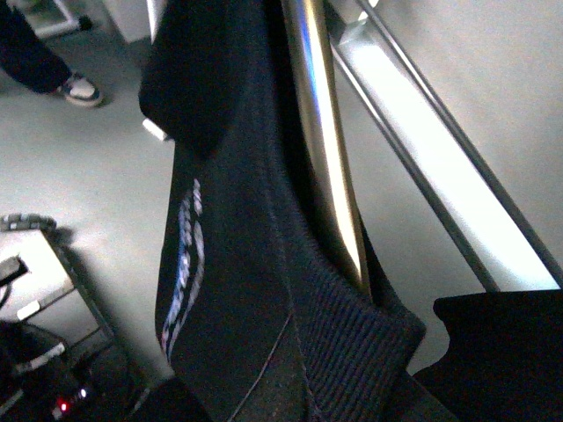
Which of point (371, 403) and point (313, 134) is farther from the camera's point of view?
point (313, 134)

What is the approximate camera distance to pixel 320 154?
8.3 cm

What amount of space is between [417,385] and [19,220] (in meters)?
1.137

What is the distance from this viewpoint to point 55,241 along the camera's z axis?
1023 millimetres

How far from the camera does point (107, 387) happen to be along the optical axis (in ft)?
2.823

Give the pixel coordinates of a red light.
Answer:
(62, 406)

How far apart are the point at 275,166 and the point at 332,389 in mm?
52

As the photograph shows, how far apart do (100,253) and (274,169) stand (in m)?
1.109

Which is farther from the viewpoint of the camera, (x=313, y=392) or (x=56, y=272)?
(x=56, y=272)

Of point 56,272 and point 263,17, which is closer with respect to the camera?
point 263,17

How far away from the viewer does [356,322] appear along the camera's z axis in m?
0.065

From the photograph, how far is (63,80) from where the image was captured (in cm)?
110.8

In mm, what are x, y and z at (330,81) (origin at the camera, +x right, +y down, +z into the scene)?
(12, -34, 88)

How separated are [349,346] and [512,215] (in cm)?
84.8

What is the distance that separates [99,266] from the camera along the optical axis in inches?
40.72

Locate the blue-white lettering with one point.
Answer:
(185, 264)

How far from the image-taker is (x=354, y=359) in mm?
66

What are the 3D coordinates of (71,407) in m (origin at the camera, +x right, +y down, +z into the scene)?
(-0.466, 0.427, 0.769)

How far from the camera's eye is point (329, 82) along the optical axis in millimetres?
88
